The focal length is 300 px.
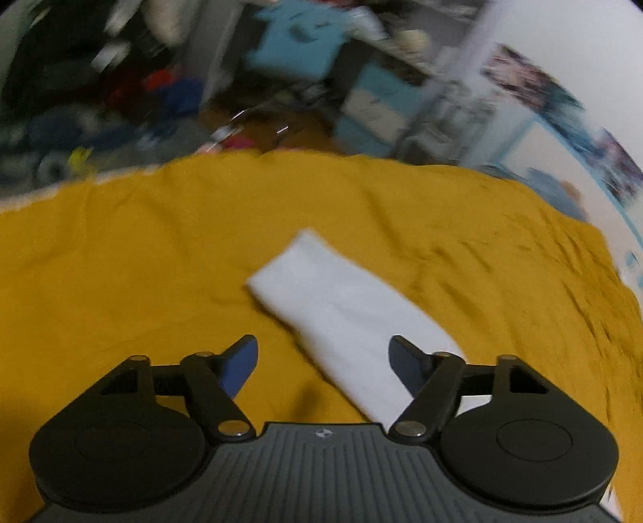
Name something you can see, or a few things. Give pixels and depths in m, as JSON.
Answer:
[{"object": "blue chair", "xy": [297, 35], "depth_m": 1.107}]

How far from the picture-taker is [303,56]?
1206 mm

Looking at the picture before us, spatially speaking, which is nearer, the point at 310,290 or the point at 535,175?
the point at 310,290

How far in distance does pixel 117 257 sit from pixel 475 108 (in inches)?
64.74

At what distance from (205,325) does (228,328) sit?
17 millimetres

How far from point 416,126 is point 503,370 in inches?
65.14

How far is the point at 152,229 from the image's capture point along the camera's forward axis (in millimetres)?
210

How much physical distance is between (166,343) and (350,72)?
1.977m

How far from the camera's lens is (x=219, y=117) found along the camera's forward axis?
1.564m

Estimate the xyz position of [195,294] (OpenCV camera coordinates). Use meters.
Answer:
(-0.095, 0.024, 0.210)

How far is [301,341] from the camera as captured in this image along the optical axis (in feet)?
0.743

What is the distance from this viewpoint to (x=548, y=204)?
1.014 meters

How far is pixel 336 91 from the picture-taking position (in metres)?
1.803

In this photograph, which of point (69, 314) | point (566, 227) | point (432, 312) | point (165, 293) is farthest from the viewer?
point (566, 227)

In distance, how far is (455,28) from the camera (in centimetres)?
125.9

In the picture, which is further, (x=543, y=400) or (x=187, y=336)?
(x=187, y=336)

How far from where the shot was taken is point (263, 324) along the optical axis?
0.737 ft

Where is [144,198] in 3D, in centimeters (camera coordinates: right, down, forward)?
(-14.9, -5.4, 21.6)
